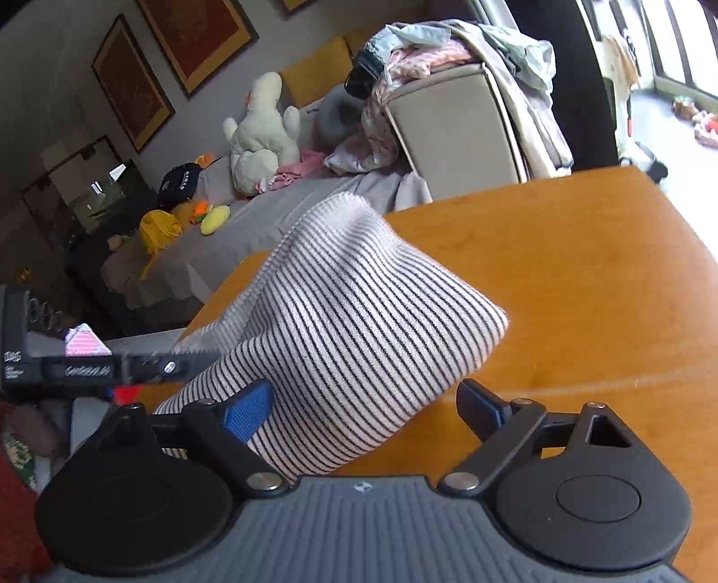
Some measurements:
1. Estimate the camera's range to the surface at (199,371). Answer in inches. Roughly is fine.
7 in
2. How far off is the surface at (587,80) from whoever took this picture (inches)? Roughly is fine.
29 in
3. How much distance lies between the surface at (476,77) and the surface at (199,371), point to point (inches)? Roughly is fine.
26 in
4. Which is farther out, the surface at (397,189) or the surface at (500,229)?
the surface at (397,189)
